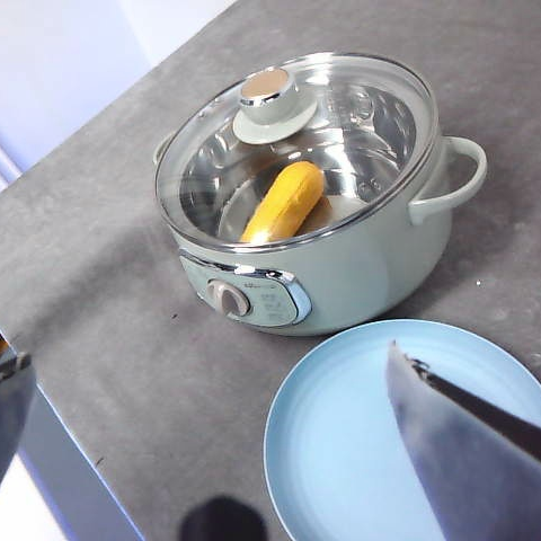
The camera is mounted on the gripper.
Work out how far the gripper fingertips are from the corn near (294, 192). (Unit: centimetres)
34.9 cm
Estimate how far the light-blue plate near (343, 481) sits to the left or right of the gripper tips. (Unit: centimetres)
right 9.4 cm
The light-blue plate: how far above or below the gripper axis, as the wrist camera sees it, in centimetres?
down 20.7 cm
How far is the lid near (353, 115) from my fingertips, in centimetres?
40.0 cm
What is the remaining forward travel for the fingers to reach the light-blue plate, in centimetres?
17.5 cm
